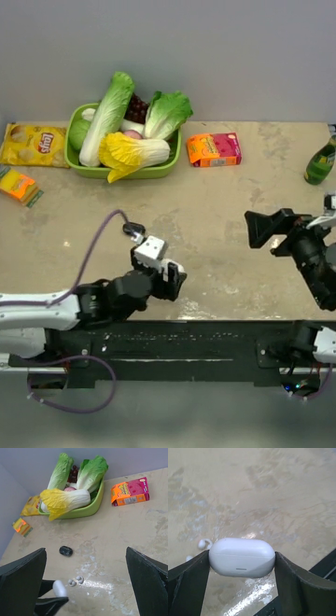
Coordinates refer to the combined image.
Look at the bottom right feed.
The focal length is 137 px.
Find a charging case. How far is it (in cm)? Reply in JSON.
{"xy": [242, 557], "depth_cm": 12.8}
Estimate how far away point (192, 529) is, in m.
0.262
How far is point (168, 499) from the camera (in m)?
0.271
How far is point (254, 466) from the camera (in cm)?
36.8
